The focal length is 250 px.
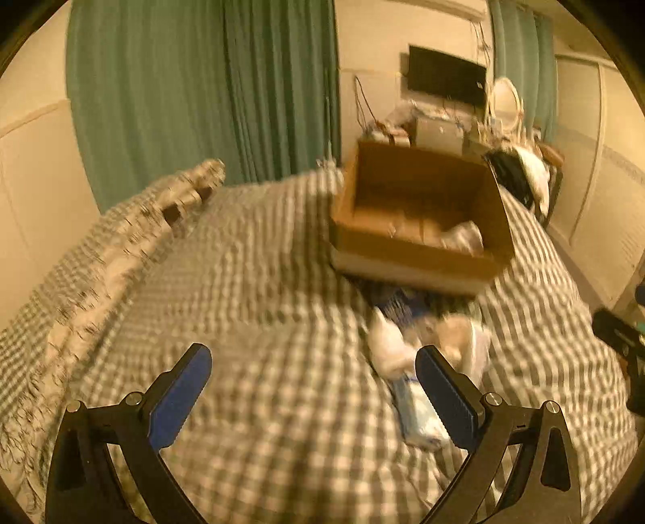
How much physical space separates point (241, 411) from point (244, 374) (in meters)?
0.03

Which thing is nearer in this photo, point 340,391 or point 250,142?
point 340,391

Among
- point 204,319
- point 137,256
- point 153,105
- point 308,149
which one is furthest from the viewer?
point 308,149

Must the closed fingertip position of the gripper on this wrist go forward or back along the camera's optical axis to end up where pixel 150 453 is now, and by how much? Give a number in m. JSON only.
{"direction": "back", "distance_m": 0.090}

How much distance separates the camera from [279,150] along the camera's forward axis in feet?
6.45

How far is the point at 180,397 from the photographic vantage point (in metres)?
0.07

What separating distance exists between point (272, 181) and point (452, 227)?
6.795 feet

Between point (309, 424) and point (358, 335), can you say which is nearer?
point (309, 424)

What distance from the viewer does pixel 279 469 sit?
127mm

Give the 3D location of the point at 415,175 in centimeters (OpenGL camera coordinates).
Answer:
(16.2, 15.7, -34.5)

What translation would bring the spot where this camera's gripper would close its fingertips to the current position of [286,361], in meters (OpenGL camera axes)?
(-0.024, -0.041, -0.080)

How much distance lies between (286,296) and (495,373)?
25.6cm

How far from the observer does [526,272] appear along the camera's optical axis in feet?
0.86

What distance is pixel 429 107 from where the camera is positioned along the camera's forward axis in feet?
4.97

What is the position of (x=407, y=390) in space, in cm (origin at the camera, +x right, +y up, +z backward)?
(8.6, -10.4, -19.7)

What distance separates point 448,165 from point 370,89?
1.81m

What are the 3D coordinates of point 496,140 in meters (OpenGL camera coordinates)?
(1.495, 1.099, -1.379)

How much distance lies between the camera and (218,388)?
19.5cm

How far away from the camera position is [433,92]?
4.600ft

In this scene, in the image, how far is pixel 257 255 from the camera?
371mm

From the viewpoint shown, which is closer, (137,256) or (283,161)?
(137,256)

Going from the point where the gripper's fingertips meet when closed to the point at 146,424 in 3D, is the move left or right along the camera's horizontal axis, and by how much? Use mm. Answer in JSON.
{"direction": "left", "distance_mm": 48}

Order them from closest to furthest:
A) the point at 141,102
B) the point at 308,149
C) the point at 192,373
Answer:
the point at 192,373
the point at 141,102
the point at 308,149

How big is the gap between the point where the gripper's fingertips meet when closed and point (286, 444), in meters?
0.09

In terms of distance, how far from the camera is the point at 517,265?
0.904 ft

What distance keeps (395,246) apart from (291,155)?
205.9 cm

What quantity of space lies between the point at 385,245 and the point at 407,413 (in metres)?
0.16
